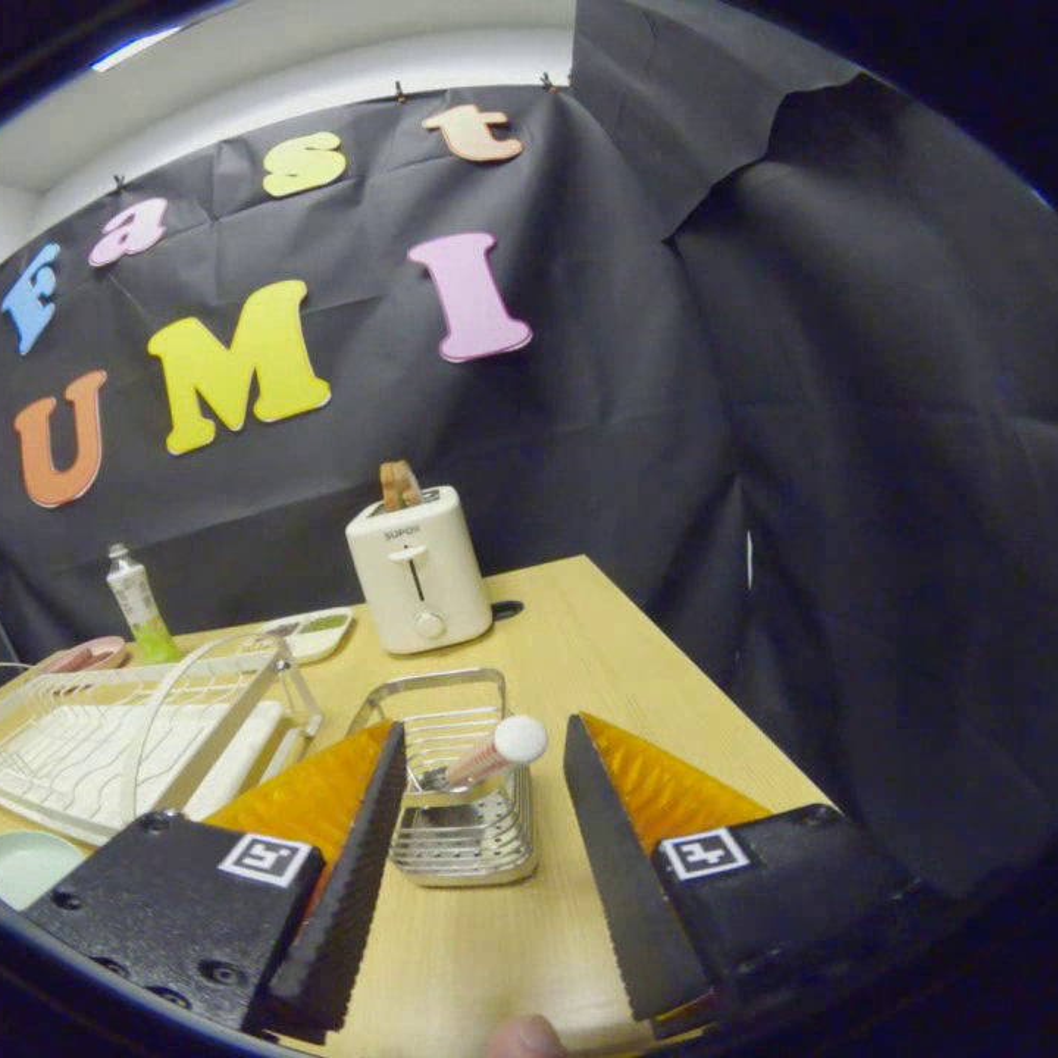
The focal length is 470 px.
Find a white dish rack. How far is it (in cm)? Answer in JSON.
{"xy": [119, 733], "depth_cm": 30.7}
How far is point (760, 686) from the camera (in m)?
0.81
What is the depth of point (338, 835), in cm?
8.0
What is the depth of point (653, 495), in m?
0.81
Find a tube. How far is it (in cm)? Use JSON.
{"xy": [138, 598], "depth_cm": 50.9}
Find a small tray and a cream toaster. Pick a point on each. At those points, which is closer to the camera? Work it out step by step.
Small tray: at (313, 632), depth ≈ 56.3 cm
Cream toaster: at (420, 572), depth ≈ 44.7 cm
Depths: 44.7 < 56.3
Closer to the camera: cream toaster
